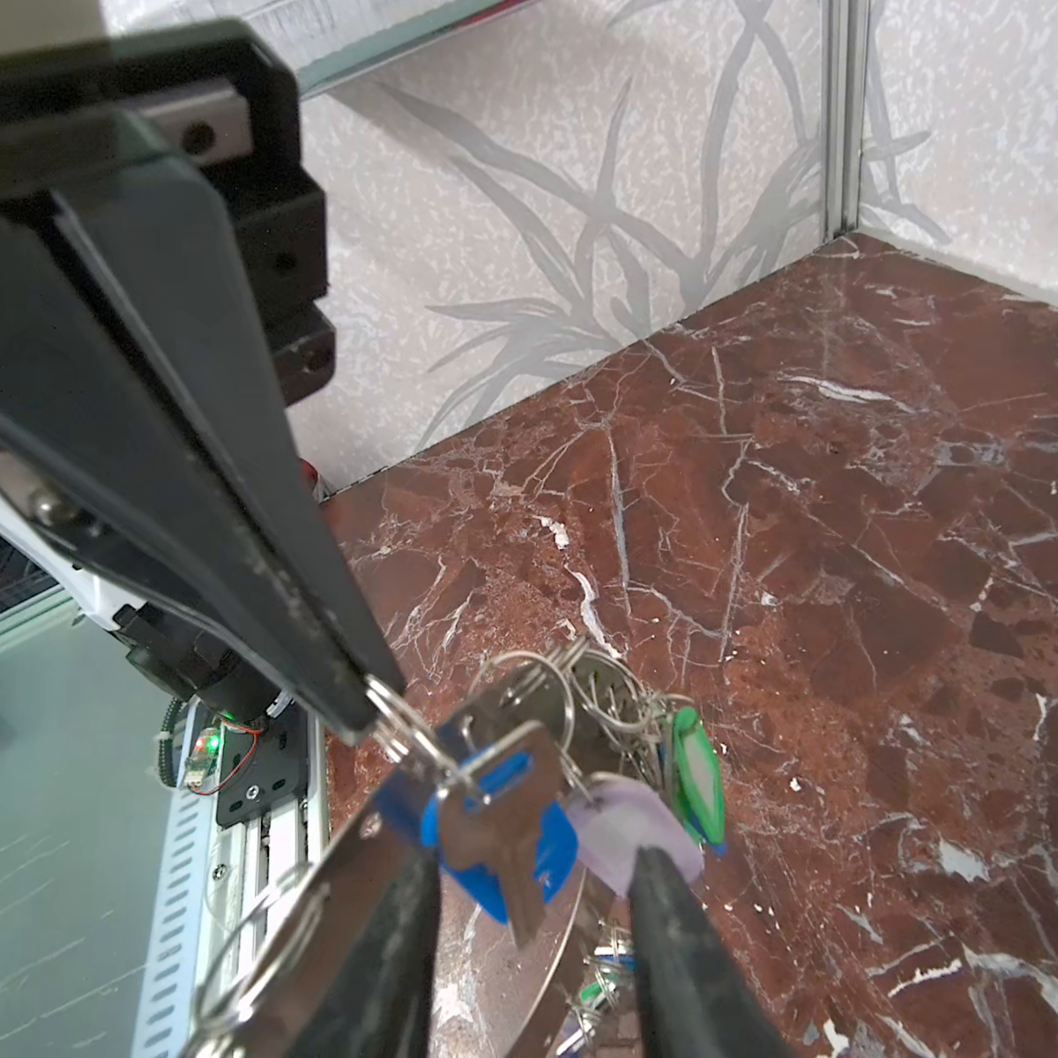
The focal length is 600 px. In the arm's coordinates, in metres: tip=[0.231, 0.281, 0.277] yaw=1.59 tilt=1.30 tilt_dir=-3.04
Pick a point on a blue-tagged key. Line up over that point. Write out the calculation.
Blue-tagged key: pixel (499, 825)
Spot straight below the gripper: below the picture
Offset right in the picture ≈ -0.006 m
Offset up in the picture ≈ 0.009 m
Picture right, in the arm's axes = (cos(yaw), sin(yaw)) = (cos(1.59), sin(1.59)) = (-0.019, 1.000)
Picture up, in the arm's axes = (-sin(yaw), cos(yaw)) = (-1.000, -0.019)
Move = offset right * picture right + offset up * picture up = -0.006 * (-0.019, 1.000) + 0.009 * (-1.000, -0.019) = (-0.009, -0.006) m
New position = tip + move = (0.231, 0.281) + (-0.009, -0.006) = (0.222, 0.275) m
Length of the move = sqrt((-0.009)^2 + (-0.006)^2) = 0.011 m
Lined up already (within 0.02 m)? 0.011 < 0.02, so yes
